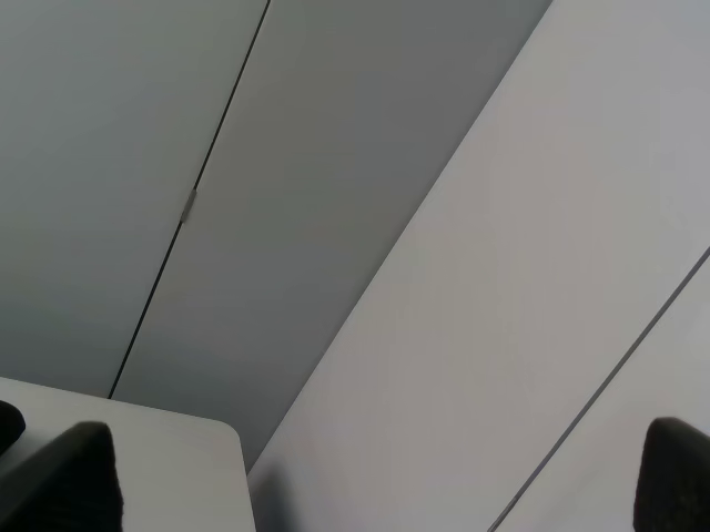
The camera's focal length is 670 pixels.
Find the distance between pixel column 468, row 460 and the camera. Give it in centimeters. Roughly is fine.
63
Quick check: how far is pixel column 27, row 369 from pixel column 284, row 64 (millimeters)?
523
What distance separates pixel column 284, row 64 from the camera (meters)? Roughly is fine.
0.77
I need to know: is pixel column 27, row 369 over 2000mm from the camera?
No
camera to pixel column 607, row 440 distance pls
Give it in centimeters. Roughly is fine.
50
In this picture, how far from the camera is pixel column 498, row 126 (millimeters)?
781
